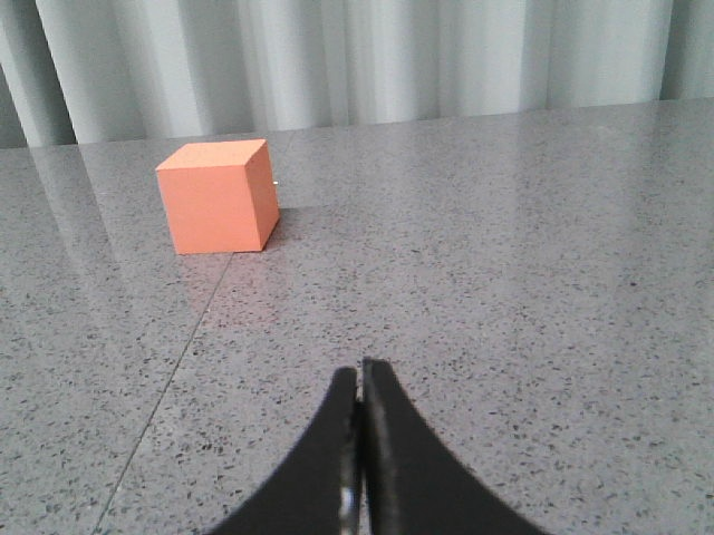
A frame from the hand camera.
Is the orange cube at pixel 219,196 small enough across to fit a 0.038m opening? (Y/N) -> N
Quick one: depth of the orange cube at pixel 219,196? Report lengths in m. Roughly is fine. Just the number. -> 0.36
